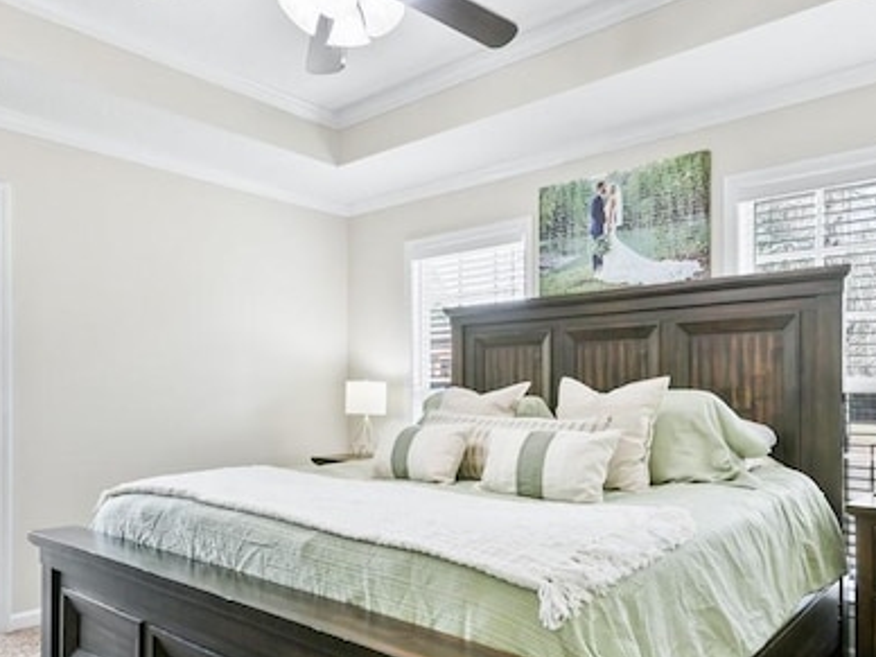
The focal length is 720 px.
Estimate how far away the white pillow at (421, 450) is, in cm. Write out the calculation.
Opposite edges: (374, 455), (464, 454)
Physical span ≈ 35.9 cm
Span in pixels = √((464 − 374)² + (455 − 454)²) = 90 px
Distance = focal length × physical span / span in pixels = 720 × 35.9 / 90 = 287.2 cm
